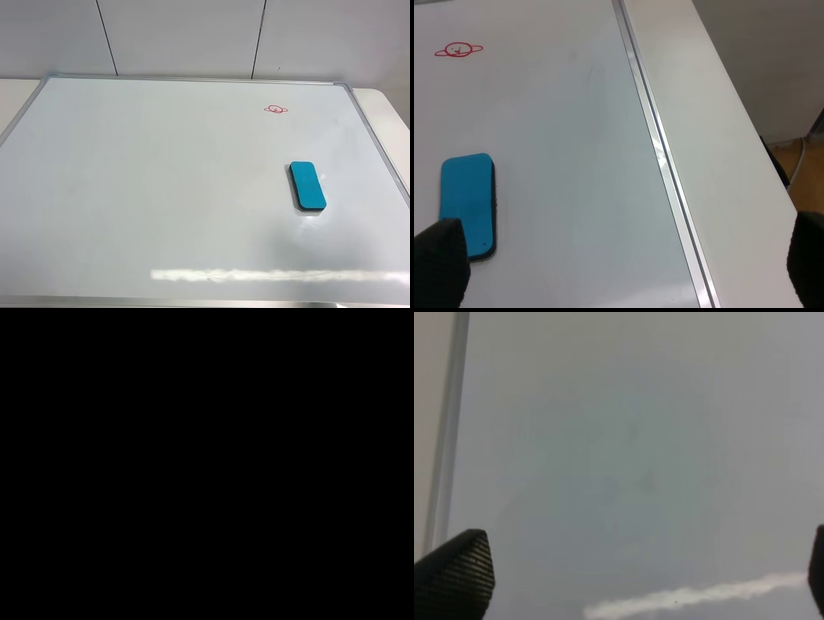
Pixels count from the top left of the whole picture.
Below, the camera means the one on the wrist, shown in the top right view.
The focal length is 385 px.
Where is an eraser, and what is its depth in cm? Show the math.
Position in the image: (469, 205)
Edges: (440, 207), (496, 207)
Span in pixels = 496 - 440 = 56 px
Actual span ~ 5.6 cm
Distance from the camera = focal length * actual span / span in pixels = 385 * 5.6 / 56 = 38.5 cm
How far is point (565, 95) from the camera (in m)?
0.51
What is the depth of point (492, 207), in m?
0.40
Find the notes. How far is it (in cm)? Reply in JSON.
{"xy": [458, 49], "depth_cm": 58.1}
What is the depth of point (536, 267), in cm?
36.7
